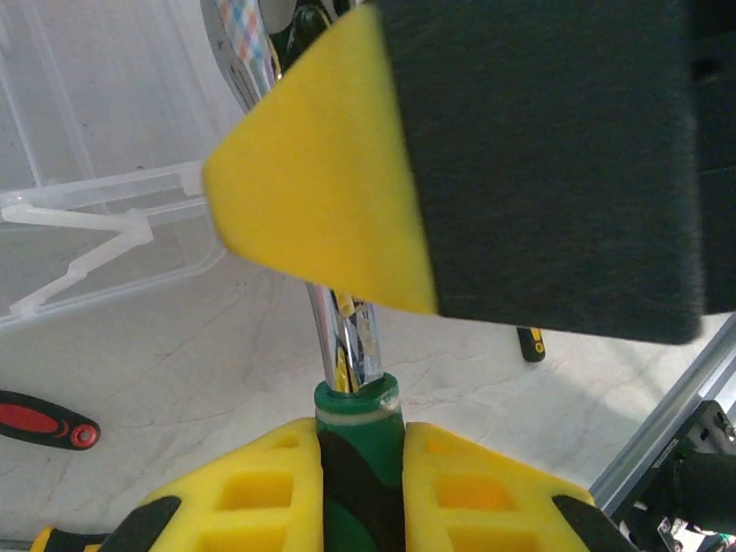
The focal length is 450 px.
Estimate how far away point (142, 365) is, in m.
0.260
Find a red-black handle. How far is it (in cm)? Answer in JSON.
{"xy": [35, 420], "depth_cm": 21.8}
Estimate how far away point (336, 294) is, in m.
0.080
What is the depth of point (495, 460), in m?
0.073
